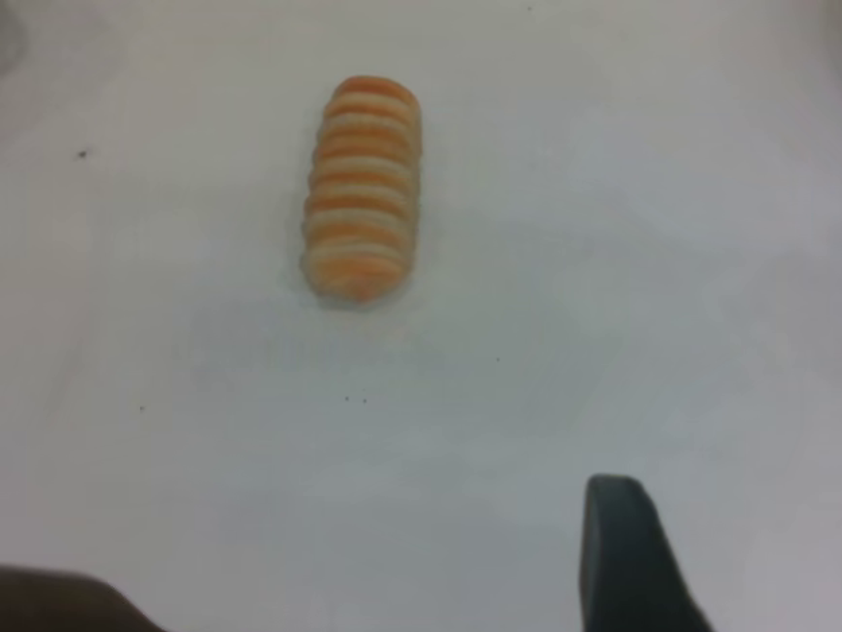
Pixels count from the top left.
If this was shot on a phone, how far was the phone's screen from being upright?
~63°

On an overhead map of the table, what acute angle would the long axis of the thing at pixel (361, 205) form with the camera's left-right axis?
~87°

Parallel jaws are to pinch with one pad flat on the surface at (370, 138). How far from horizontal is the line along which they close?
~87°

